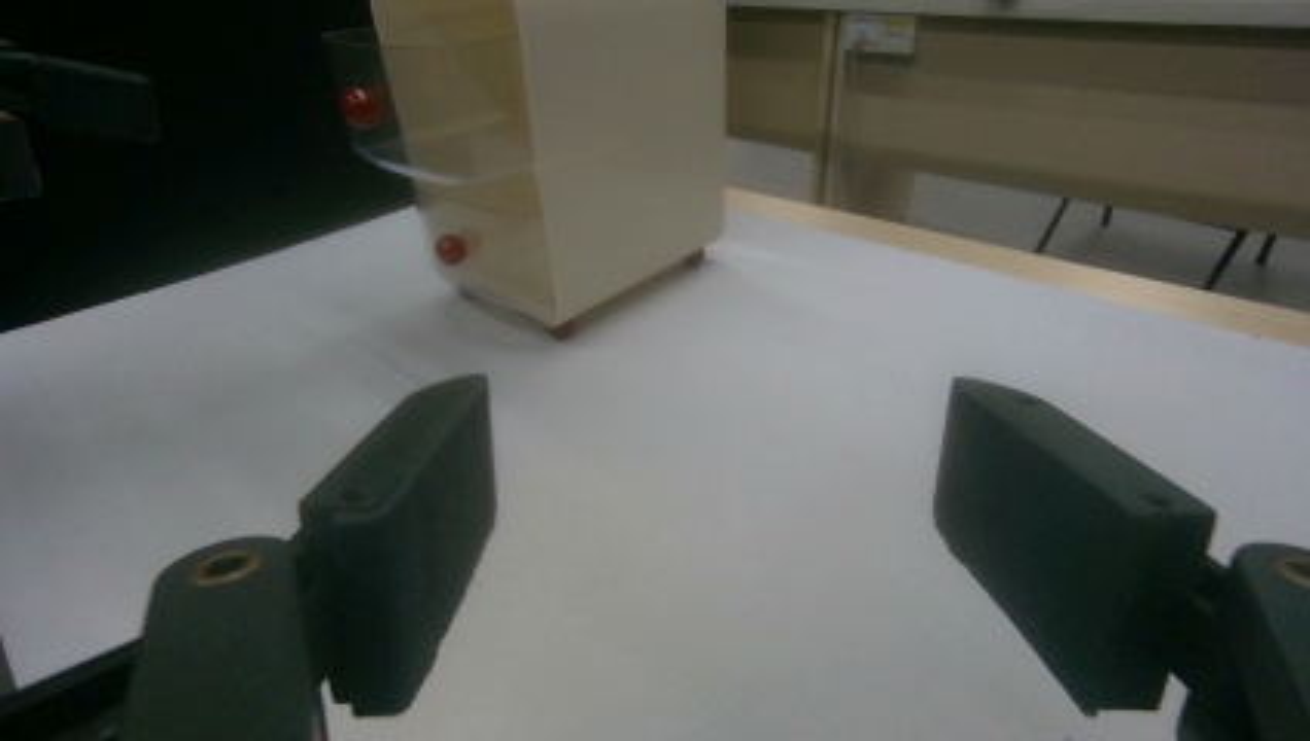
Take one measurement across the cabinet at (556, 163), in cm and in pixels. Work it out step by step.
Real size ≈ 20.9 cm
Endpoints: (372, 163), (721, 163)
Apparent size = 721 - 372 = 349 px
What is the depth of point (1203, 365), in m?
0.35
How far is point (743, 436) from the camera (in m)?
0.32
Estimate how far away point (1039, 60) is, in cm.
142.2
